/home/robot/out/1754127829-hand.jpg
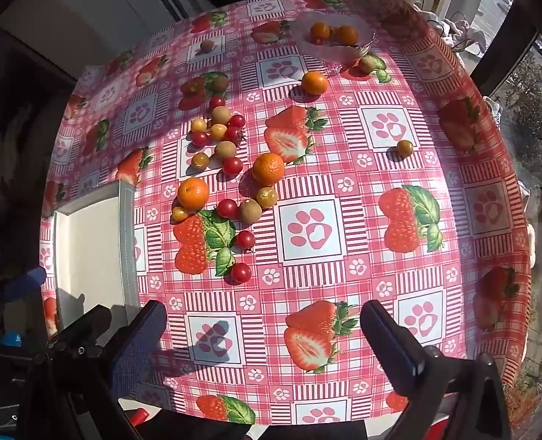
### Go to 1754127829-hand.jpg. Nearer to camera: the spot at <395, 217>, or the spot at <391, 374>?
spot at <391, 374>

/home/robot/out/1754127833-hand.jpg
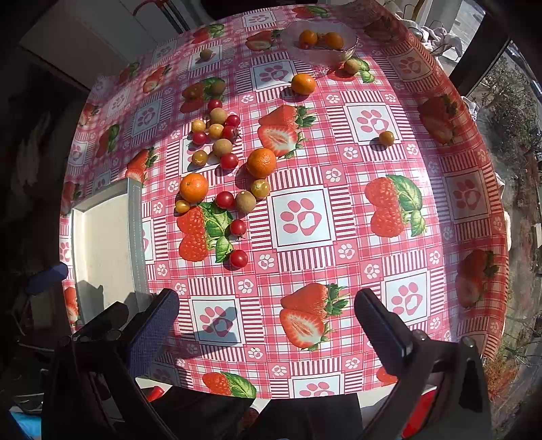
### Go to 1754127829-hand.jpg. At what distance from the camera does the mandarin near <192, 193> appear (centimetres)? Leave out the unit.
25.7

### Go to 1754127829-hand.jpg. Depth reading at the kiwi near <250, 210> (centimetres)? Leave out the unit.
24.9

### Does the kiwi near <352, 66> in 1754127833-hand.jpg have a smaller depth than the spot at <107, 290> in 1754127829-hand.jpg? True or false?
True.

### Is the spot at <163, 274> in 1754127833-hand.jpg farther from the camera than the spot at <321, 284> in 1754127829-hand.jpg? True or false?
True.

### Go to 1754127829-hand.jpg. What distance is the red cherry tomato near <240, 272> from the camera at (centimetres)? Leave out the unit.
24.4

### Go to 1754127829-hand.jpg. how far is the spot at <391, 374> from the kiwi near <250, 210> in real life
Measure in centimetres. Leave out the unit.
20.8

